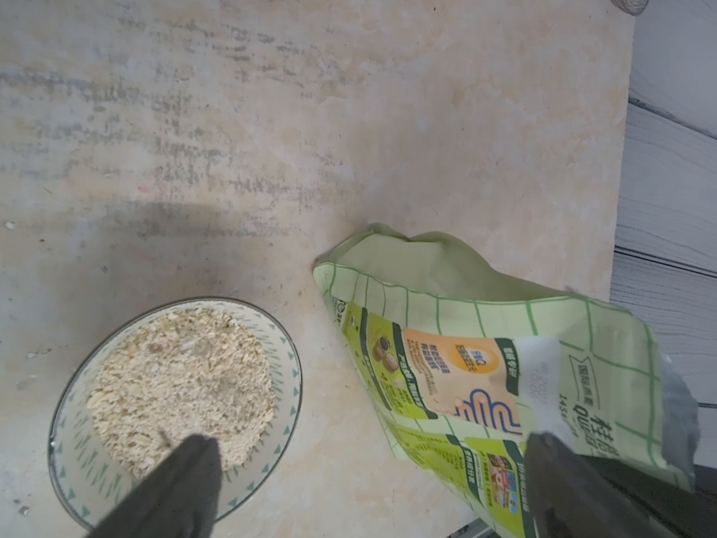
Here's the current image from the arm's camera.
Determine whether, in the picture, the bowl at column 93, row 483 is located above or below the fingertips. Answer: Below.
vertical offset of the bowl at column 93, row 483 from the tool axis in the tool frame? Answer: Down by 10 cm.
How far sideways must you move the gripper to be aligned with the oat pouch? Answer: Right by 6 cm.
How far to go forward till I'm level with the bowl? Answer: ~5 cm.
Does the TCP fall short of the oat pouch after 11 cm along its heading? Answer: Nope.
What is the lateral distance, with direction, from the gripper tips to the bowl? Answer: Left by 13 cm.
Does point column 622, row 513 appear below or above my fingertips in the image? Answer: Below.
